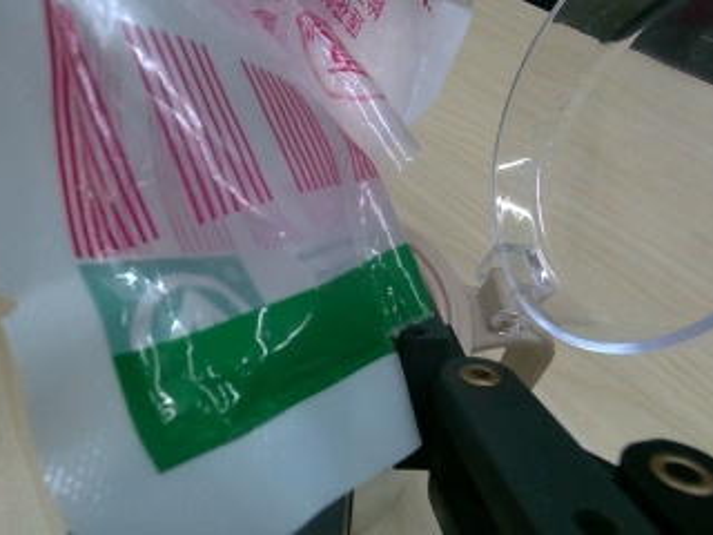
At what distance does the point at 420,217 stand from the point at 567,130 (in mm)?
164

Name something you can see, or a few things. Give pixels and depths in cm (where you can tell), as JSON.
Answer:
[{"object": "beige hinge", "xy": [513, 346], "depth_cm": 13.7}, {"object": "bag", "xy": [190, 201]}]

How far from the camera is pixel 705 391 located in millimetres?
232

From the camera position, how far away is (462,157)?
0.332 meters

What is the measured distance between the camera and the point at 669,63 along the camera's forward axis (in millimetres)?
111

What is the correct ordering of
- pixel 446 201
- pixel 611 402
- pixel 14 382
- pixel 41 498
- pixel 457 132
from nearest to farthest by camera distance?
pixel 41 498, pixel 14 382, pixel 611 402, pixel 446 201, pixel 457 132

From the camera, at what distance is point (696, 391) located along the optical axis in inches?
9.11

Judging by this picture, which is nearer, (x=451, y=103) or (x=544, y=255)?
(x=544, y=255)

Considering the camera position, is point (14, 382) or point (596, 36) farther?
point (14, 382)

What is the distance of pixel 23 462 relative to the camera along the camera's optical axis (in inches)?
7.08

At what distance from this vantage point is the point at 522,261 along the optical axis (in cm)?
12.4

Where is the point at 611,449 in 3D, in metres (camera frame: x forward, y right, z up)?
(0.209, 0.107, -0.076)

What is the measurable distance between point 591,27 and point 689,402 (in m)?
0.190

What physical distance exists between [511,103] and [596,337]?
6.2 cm

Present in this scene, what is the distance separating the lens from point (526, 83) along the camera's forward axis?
122mm

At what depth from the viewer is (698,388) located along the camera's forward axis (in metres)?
0.232

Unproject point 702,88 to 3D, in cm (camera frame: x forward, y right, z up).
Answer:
(10.8, 7.5, 3.9)

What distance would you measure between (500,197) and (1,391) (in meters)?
0.213
